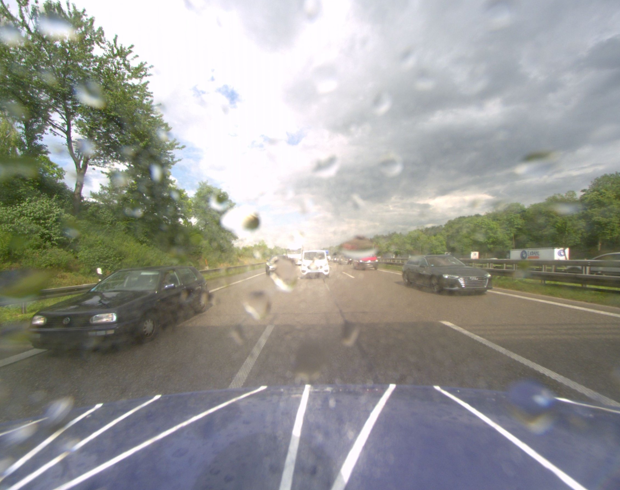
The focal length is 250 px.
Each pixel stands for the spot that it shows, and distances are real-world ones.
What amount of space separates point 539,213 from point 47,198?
361 ft

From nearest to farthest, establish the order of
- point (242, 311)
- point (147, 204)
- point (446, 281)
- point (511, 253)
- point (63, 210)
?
point (242, 311)
point (446, 281)
point (63, 210)
point (147, 204)
point (511, 253)

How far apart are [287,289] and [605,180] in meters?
94.2

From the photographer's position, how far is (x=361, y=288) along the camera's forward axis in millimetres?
12253

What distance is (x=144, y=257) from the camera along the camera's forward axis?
55.8 ft

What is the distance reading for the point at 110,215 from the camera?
61.8 feet

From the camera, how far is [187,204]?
30769mm

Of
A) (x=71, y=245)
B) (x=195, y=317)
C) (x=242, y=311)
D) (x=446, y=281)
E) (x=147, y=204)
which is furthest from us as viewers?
(x=147, y=204)

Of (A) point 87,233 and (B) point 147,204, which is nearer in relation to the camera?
(A) point 87,233

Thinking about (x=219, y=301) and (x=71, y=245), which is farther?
(x=71, y=245)

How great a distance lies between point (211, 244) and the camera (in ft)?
108

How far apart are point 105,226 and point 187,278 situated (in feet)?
54.5

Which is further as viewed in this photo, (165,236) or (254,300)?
(165,236)

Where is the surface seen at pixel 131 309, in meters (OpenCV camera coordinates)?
(-3.21, 1.15, 4.40)

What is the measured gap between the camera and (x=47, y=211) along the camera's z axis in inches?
493

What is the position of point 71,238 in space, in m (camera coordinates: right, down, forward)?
(-13.27, -0.32, 13.88)

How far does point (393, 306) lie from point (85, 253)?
1576cm

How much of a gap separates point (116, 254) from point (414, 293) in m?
17.8

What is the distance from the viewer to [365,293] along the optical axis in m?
10.5

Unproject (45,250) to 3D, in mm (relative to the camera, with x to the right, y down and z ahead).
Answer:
(-12906, 283, 12110)

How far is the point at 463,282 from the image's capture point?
8777 mm

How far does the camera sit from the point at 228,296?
1075 cm

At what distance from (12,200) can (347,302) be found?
18.2 m
